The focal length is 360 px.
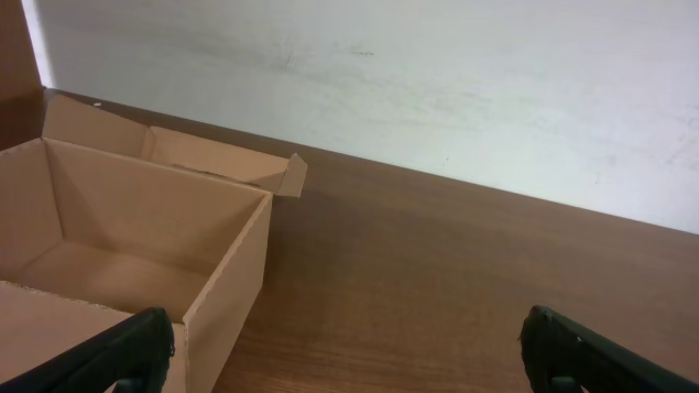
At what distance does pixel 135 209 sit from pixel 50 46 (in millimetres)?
509

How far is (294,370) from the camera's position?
26.5 centimetres

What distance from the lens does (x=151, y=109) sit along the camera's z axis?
63.4cm

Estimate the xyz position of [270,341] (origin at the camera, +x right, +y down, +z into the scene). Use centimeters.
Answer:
(-6.2, 11.5, 28.1)

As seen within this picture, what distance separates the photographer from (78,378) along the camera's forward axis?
0.209ft

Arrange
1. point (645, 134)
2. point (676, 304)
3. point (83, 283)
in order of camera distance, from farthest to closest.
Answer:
point (645, 134) > point (676, 304) > point (83, 283)

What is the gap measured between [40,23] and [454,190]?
728mm

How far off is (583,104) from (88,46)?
2.658ft

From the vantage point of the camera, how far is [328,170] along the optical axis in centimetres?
56.0

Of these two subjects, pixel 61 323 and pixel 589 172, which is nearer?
pixel 61 323

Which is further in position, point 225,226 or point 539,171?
point 539,171

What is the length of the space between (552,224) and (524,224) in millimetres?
57

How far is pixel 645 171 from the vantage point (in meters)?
0.596

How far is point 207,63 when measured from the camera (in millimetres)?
585

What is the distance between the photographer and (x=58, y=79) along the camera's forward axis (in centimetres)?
62.5

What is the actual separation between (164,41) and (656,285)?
806 millimetres

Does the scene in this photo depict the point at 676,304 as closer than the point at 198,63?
Yes

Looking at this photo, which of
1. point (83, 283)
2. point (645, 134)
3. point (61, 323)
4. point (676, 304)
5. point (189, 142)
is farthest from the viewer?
point (645, 134)

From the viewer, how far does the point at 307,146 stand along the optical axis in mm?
621

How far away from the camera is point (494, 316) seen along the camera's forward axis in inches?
14.05

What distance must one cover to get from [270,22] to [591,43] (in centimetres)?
47.7

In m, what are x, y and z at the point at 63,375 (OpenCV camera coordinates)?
(-0.049, 0.031, 0.061)

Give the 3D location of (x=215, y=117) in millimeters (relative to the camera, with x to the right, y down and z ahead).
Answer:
(-235, -139, 628)
